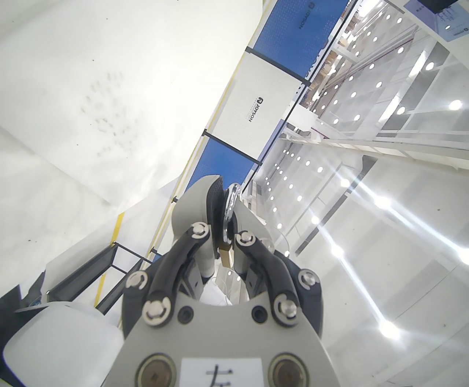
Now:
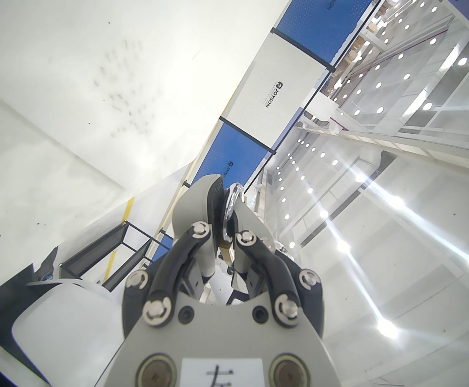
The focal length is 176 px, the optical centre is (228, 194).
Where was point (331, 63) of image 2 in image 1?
[306, 78]
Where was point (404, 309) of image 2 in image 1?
[403, 308]
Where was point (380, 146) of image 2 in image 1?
[360, 150]
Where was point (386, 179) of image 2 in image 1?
[370, 182]
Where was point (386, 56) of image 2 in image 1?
[358, 67]
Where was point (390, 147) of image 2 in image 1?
[370, 151]
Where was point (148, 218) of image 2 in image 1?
[138, 237]
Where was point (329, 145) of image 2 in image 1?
[313, 153]
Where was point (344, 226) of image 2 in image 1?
[336, 230]
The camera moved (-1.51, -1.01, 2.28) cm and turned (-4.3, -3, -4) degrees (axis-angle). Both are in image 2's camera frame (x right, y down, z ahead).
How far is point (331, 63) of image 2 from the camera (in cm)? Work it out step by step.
In image 1: (306, 78)
Lens distortion: too large to triangulate
Estimated depth: about 232.3 cm
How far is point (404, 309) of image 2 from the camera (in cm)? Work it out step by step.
In image 1: (403, 308)
Lens distortion: too large to triangulate
Estimated depth: about 502.6 cm
